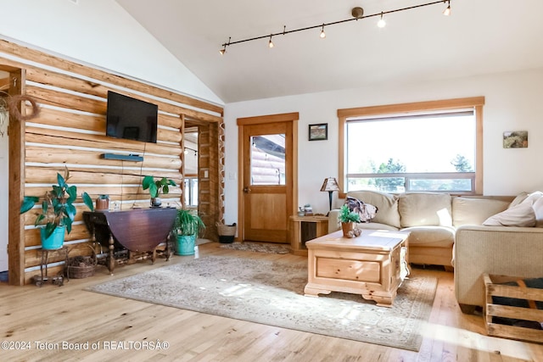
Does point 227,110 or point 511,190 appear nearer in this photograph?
point 511,190

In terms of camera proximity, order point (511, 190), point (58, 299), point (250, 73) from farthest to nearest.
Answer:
1. point (250, 73)
2. point (511, 190)
3. point (58, 299)

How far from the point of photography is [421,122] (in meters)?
4.80

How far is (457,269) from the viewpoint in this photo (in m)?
2.47

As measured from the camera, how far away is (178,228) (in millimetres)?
4785

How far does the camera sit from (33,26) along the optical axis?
11.1 ft

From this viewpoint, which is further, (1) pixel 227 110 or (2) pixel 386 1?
(1) pixel 227 110

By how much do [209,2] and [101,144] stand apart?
6.56 feet

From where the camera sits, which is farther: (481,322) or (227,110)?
(227,110)

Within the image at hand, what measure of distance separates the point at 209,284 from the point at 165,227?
4.30 feet

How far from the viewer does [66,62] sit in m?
3.73

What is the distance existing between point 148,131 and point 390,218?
125 inches

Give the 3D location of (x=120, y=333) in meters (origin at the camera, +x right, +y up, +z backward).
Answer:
(-0.91, -0.92, -2.16)

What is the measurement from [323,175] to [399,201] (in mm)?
1167

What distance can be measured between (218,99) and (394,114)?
275 centimetres

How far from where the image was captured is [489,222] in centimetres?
258

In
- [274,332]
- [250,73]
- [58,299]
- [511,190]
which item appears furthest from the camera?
[250,73]

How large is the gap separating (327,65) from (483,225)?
9.65 ft

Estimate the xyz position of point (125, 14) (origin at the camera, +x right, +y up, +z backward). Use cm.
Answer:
(-177, 201, -436)

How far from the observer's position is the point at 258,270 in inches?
150

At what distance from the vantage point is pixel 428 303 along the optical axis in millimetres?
2719

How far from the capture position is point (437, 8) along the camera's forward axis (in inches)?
141

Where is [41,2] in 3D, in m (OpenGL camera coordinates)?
(-2.21, 1.71, -3.46)
